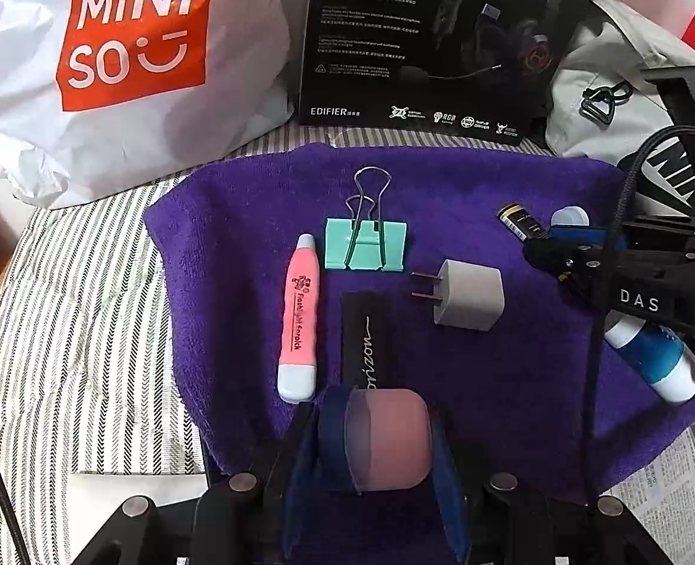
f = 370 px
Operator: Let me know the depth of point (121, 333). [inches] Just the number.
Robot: 6
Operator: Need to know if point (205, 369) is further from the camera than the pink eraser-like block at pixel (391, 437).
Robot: yes
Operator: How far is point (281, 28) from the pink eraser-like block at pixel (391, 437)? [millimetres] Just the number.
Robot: 247
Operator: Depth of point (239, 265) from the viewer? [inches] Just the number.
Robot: 7
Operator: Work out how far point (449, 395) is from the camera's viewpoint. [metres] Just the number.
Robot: 0.16
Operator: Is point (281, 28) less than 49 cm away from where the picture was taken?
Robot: yes
